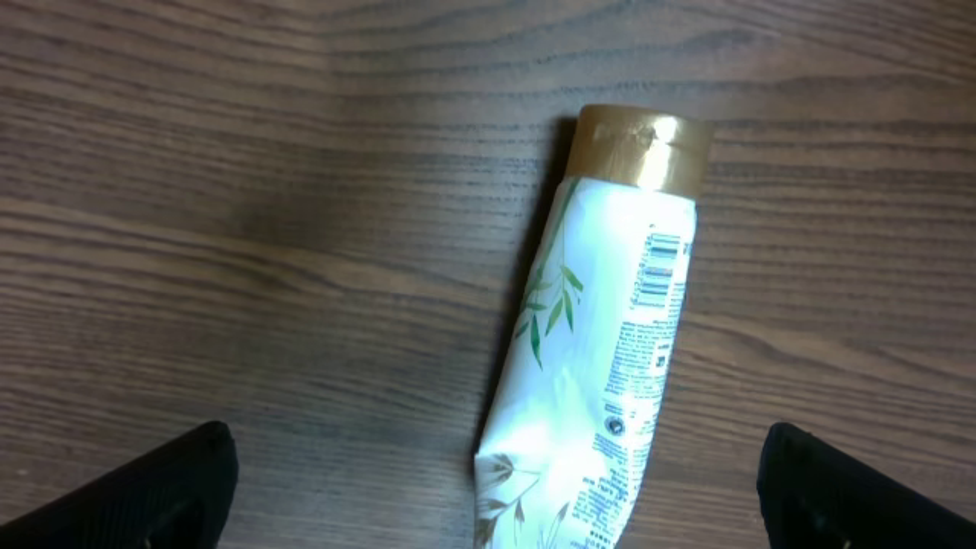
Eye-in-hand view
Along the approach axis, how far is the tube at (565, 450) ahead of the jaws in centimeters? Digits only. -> 7.2
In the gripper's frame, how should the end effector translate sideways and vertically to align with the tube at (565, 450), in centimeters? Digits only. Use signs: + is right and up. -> [2.9, -7.3]
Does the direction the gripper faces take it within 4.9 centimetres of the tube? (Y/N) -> N
